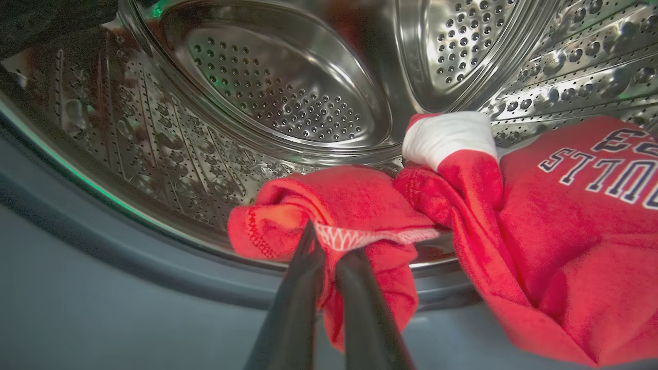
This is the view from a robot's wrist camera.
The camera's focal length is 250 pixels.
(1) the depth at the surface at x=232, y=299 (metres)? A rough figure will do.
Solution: 0.15 m
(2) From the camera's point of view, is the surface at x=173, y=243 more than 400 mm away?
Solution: No
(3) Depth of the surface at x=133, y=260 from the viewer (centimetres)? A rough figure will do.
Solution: 13 cm
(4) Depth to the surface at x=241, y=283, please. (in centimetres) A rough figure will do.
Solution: 16 cm
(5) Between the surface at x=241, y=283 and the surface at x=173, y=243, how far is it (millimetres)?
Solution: 50 mm
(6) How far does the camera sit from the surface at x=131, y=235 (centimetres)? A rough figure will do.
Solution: 14 cm
